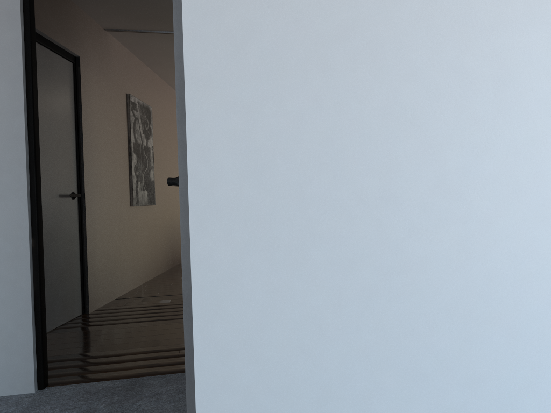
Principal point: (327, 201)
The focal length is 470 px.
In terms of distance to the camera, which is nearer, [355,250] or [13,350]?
[355,250]

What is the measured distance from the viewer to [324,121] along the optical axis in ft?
3.29

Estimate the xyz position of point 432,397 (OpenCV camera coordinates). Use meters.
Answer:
(0.23, 0.42, 1.02)

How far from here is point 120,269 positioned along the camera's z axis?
457 centimetres

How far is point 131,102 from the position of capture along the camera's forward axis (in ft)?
16.2

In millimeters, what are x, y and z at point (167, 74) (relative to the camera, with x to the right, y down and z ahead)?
(-2025, -1609, 5977)

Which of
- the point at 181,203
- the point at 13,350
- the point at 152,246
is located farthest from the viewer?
the point at 152,246

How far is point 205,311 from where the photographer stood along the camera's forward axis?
3.25 ft

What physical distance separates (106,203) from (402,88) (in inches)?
154

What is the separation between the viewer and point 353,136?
101cm

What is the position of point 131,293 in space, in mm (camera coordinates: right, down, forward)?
(-1929, 904, 4644)

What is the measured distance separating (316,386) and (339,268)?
0.84 ft

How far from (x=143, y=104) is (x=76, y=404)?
154 inches

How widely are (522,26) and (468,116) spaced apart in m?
0.23

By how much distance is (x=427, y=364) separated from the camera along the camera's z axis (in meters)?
1.02

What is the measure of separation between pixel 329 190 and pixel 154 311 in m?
3.32

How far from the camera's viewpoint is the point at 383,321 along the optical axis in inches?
40.0

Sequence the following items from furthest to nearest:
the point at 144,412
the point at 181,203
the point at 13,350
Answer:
1. the point at 13,350
2. the point at 144,412
3. the point at 181,203

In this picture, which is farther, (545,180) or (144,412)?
(144,412)

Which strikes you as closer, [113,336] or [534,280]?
[534,280]

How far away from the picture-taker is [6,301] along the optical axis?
2234 mm

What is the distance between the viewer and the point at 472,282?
103cm

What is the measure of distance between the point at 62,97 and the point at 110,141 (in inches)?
32.3
